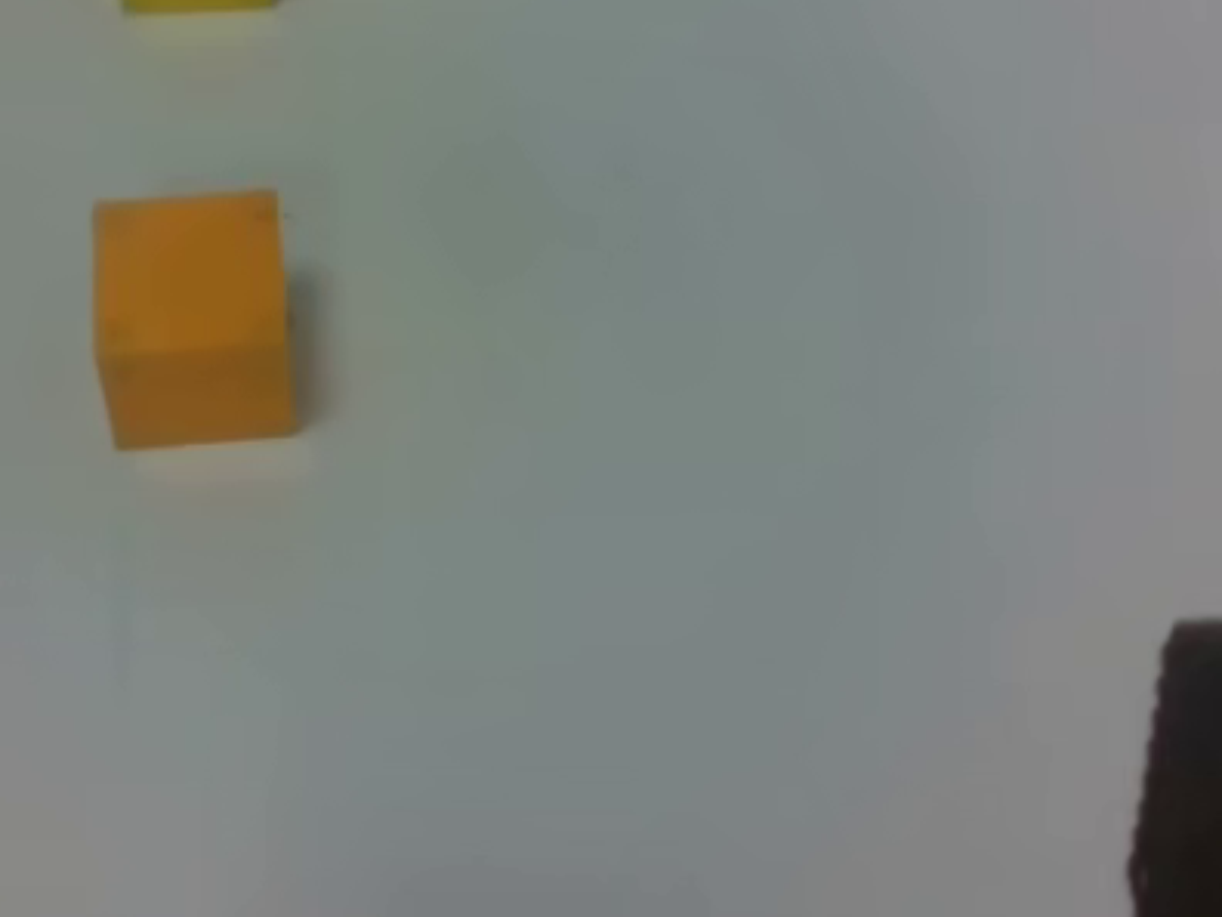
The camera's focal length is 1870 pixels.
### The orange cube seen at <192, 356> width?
roughly 38 mm

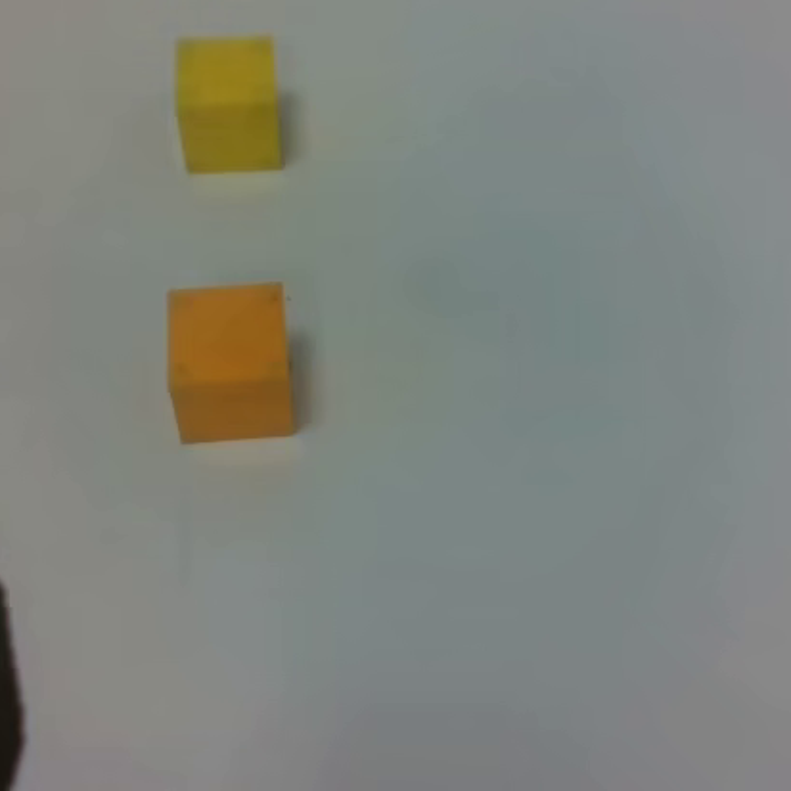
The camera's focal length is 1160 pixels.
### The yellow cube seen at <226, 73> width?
roughly 39 mm

